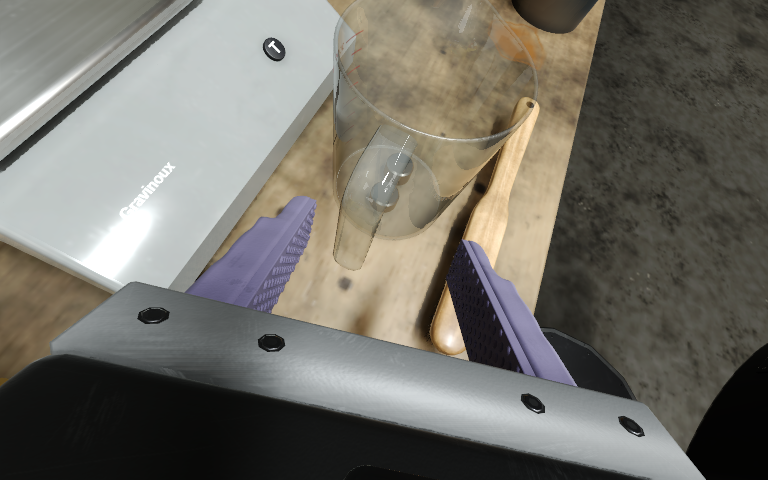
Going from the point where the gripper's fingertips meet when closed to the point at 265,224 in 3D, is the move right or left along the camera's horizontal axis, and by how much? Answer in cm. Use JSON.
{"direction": "left", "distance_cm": 4.3}

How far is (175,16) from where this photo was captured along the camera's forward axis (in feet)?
0.86

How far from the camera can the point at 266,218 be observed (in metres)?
0.14

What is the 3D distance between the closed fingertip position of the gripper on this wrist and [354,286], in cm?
11.8

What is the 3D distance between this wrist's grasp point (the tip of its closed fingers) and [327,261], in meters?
0.12

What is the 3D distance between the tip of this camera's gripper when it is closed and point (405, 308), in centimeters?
12.4

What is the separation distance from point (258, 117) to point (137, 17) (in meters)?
0.09

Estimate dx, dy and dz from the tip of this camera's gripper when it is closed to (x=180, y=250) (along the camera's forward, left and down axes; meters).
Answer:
(0.051, 0.130, 0.006)

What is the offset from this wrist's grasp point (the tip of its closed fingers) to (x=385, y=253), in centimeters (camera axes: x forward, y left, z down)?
(12.6, -0.1, 1.1)

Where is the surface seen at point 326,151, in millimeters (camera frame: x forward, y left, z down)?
(343, 53, -82)

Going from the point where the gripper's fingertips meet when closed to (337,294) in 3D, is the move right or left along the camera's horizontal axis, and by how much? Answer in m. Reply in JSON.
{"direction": "left", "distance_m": 0.036}

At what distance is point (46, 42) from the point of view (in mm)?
209

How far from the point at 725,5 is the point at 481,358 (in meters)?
3.79

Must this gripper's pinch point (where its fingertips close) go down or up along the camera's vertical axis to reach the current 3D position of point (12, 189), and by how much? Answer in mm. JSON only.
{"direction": "up", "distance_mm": 27}

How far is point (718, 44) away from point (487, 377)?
333.9 cm

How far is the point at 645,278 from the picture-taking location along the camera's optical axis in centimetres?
148.0

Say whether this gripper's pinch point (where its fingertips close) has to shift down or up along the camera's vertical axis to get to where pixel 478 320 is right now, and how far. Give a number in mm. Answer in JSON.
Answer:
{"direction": "down", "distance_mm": 29}

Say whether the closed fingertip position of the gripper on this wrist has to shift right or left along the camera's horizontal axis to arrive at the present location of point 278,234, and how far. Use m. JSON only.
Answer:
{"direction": "left", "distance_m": 0.037}

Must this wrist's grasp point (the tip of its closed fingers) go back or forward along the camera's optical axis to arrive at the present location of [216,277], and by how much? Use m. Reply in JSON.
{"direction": "back", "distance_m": 0.088}

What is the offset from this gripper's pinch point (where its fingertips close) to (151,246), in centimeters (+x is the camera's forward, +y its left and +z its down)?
(4.1, 14.2, 0.3)
